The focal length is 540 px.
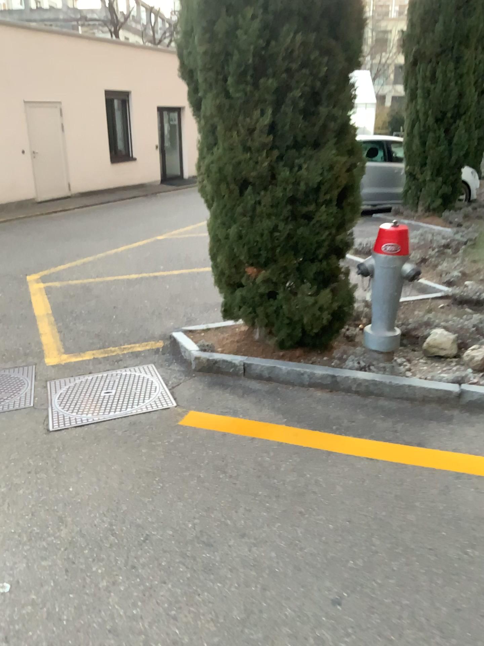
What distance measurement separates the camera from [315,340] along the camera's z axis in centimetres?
354

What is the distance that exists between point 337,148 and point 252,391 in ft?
4.83

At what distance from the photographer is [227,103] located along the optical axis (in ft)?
9.59

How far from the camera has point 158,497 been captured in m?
2.27

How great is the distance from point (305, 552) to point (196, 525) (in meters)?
0.44

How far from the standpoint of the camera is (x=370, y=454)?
8.08ft

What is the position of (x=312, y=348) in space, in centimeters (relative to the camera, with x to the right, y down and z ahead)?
(47, 21, 354)

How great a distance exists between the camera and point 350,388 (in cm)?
306

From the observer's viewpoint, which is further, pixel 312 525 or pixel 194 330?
pixel 194 330

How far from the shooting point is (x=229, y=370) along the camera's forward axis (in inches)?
133

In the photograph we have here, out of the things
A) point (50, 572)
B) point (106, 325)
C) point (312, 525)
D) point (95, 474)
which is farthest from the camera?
point (106, 325)

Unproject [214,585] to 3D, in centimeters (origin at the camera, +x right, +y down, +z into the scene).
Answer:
(-9, 91, 181)

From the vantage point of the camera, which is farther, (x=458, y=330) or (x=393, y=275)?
(x=458, y=330)

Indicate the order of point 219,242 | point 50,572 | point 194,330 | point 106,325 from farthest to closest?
point 106,325
point 194,330
point 219,242
point 50,572

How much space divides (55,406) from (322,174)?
199cm

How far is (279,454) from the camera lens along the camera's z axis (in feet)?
8.27

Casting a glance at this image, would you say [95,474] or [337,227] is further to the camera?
[337,227]

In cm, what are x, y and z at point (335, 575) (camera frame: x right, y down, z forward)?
(32, 88, 183)

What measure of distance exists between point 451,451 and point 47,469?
1.85 m

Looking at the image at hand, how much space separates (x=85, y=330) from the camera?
4355 mm

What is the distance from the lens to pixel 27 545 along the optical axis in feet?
6.65

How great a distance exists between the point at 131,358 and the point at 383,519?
7.08 feet

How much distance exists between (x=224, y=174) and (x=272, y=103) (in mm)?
469
